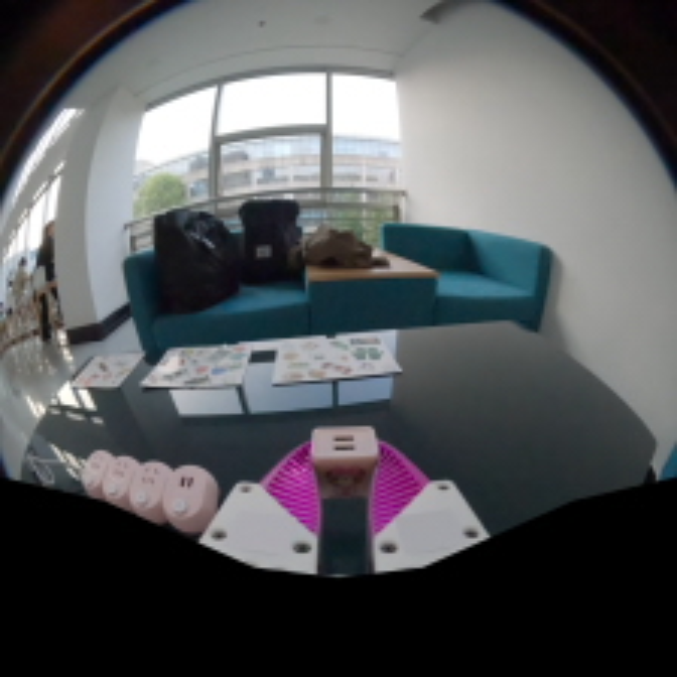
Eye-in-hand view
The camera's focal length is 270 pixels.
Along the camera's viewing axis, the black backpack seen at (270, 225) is 117 cm out.
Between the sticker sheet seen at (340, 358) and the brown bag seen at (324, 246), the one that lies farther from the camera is the brown bag.
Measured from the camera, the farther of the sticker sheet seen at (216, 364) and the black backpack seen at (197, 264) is the black backpack.
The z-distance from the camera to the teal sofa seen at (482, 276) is 135 cm.
